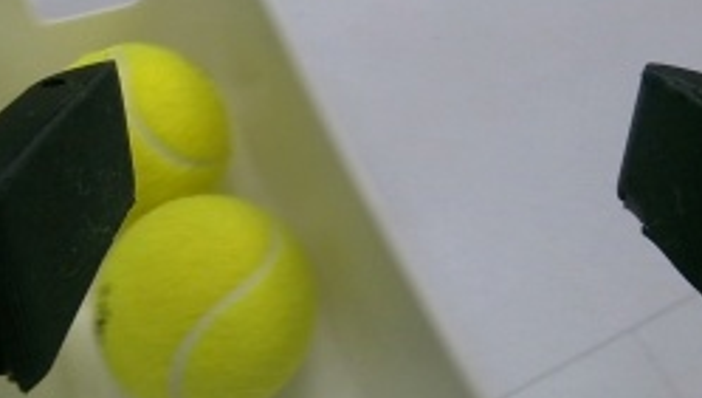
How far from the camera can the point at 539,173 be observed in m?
0.279

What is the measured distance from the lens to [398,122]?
0.928 feet

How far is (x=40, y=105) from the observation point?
8.1 cm

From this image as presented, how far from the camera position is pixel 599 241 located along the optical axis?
26.6cm

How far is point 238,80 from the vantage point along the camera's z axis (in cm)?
22.7

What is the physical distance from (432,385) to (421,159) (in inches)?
5.34

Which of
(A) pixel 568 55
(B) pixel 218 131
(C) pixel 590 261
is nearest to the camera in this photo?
(B) pixel 218 131

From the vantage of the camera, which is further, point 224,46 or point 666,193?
point 224,46

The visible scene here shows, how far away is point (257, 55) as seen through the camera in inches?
7.80

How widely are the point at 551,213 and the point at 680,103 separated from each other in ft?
0.629

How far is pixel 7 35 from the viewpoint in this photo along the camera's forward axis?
0.700 feet

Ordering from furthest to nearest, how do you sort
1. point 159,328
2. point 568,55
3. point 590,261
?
1. point 568,55
2. point 590,261
3. point 159,328

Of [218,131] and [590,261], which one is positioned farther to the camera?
[590,261]

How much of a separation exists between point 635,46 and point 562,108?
70 mm

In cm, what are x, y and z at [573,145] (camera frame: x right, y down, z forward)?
(10.5, -2.6, 29.0)

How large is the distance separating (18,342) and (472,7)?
0.987 feet

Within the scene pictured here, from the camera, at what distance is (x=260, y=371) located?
181 mm

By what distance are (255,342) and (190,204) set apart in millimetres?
46

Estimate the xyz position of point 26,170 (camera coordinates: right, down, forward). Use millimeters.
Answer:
(-38, -3, 71)

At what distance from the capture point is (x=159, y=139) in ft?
0.646

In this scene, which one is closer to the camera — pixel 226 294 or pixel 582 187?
pixel 226 294

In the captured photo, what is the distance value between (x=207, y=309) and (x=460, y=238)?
12.2cm

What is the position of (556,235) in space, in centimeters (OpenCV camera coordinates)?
(8.8, 1.5, 26.5)
